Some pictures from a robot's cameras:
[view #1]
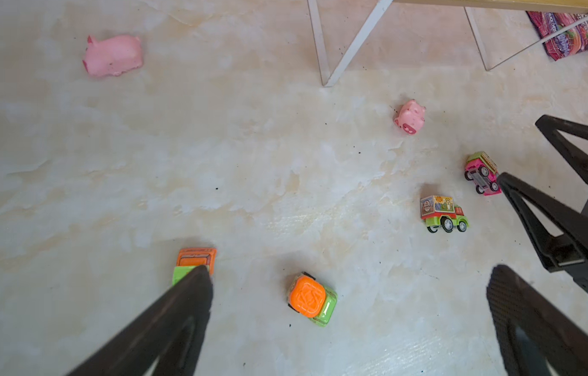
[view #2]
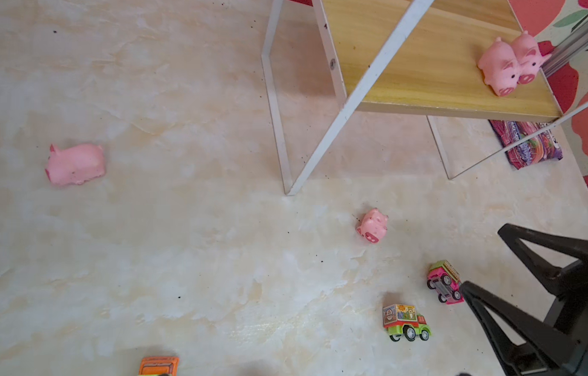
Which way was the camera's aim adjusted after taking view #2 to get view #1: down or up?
down
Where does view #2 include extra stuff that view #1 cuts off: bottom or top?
top
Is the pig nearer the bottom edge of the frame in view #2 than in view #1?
yes
